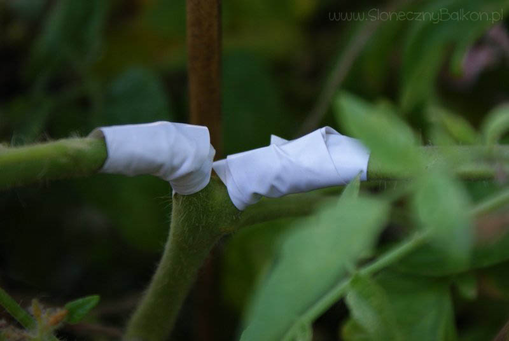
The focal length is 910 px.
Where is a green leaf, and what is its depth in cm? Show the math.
Location: (441, 226)
Opposite edges: (439, 273), (442, 173)
Span in the image = sqrt((442 - 439)**2 + (273 - 173)**2) = 100 px
Real span ~ 2.9 cm
Distance = focal length * real span / span in the image = 910 * 2.9 / 100 = 26.4 cm
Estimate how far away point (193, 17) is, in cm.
43.8
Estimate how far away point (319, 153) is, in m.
0.34
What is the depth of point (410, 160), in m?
0.28
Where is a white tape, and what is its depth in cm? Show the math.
Location: (292, 166)
Opposite edges: (222, 180), (368, 152)
Span in the image = sqrt((368 - 222)**2 + (180 - 152)**2) = 149 px
Real span ~ 5.7 cm
Distance = focal length * real span / span in the image = 910 * 5.7 / 149 = 34.8 cm
